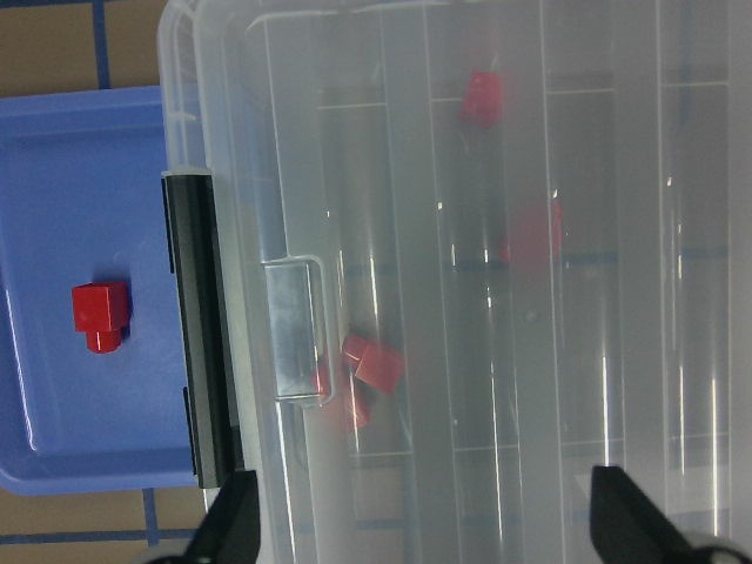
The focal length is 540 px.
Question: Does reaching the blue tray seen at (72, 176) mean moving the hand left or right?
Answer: left

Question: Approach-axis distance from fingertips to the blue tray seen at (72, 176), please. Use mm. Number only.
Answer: 312

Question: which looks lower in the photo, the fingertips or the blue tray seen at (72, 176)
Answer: the fingertips

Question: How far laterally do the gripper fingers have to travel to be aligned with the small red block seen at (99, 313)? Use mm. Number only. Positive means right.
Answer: -243

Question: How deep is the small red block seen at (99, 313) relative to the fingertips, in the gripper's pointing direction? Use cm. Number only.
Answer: 28.5

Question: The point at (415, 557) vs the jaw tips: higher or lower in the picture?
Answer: lower

